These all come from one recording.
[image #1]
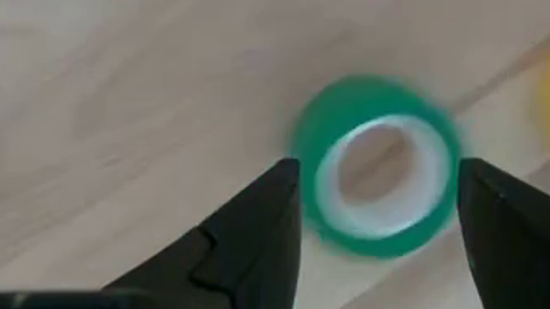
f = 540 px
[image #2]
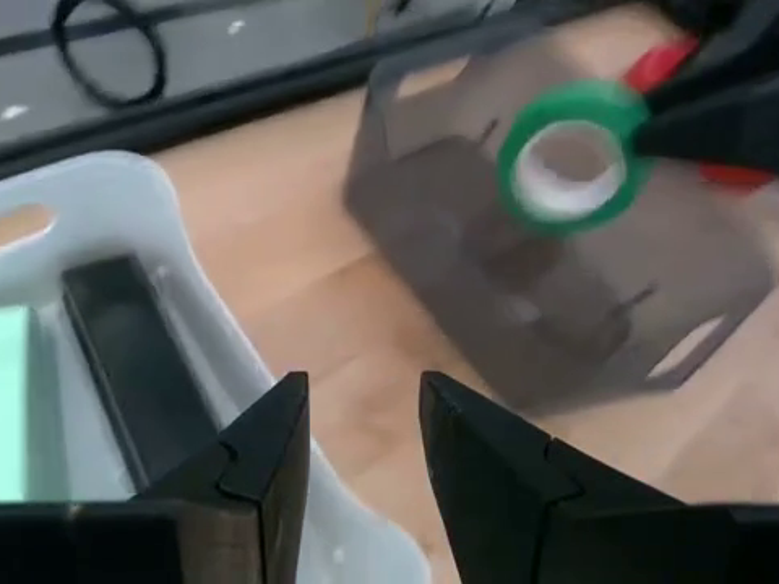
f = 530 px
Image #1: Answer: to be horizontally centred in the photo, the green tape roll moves left.
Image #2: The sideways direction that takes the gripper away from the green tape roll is left.
